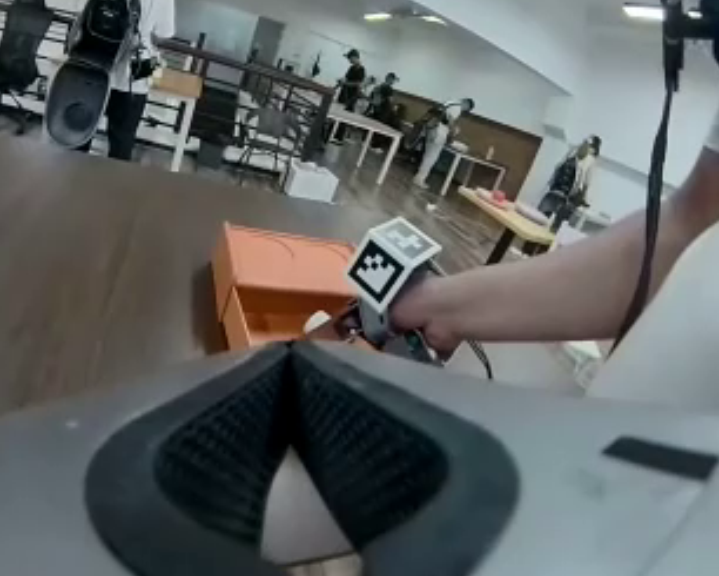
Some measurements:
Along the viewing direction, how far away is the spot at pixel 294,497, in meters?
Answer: 0.354 m
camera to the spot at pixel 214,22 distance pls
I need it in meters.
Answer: 3.490 m
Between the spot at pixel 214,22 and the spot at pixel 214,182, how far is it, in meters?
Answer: 4.406 m
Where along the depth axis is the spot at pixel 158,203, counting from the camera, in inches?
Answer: 25.0 in
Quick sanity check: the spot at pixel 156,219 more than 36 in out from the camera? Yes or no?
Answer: no
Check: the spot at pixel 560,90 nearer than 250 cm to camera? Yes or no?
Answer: no
